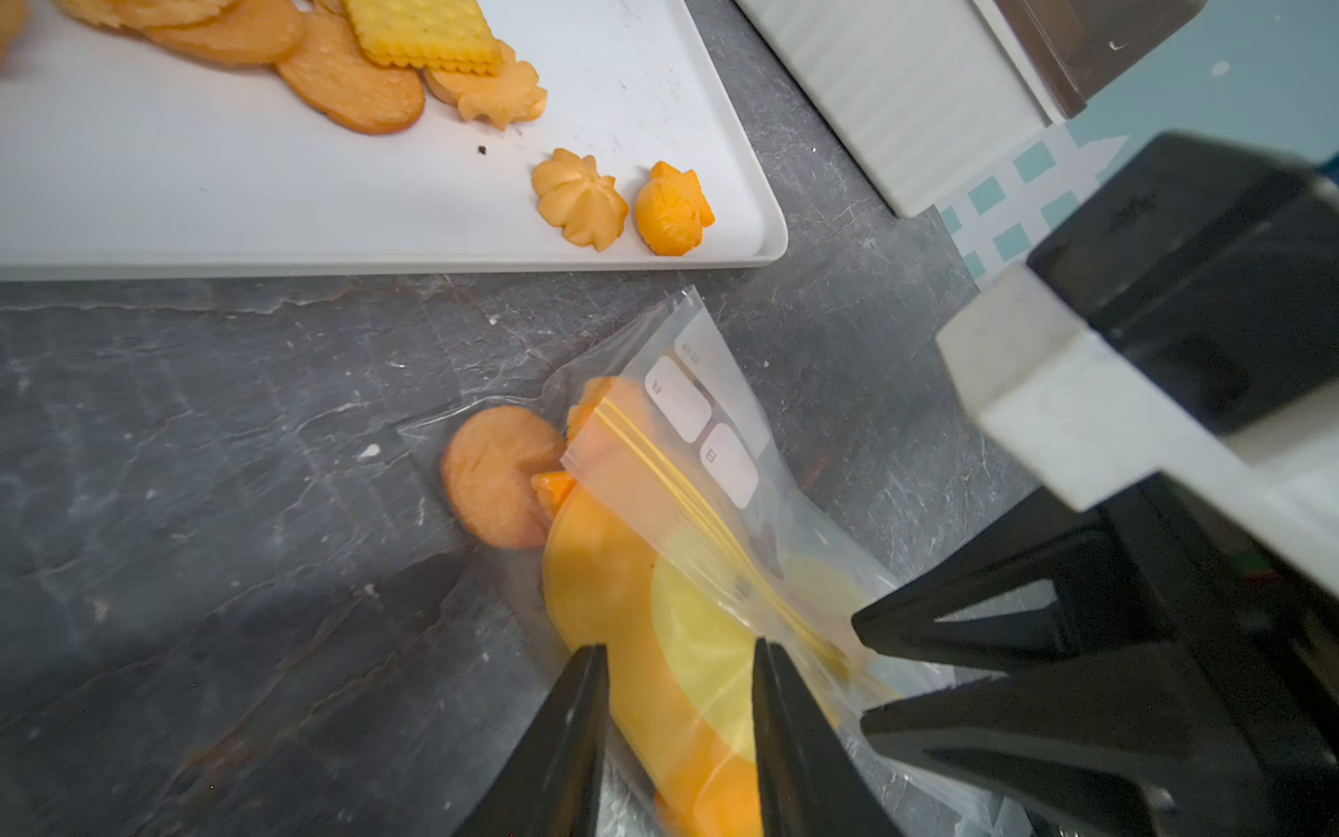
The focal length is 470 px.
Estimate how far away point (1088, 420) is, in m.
0.074
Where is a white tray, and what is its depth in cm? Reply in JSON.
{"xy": [174, 169], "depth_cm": 12.3}
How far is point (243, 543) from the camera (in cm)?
10.7
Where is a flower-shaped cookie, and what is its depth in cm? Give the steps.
Position in the image: (583, 204)
Endpoints: (553, 225), (603, 176)
Span in pixels = √((603 - 553)² + (225 - 176)²) = 70 px
Actual span ≈ 3.1 cm
Distance from the camera = focal length × actual span / span in pixels = 470 × 3.1 / 70 = 20.8 cm
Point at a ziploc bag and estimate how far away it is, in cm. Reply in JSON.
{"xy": [671, 550], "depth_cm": 14.0}
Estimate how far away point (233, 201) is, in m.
0.128
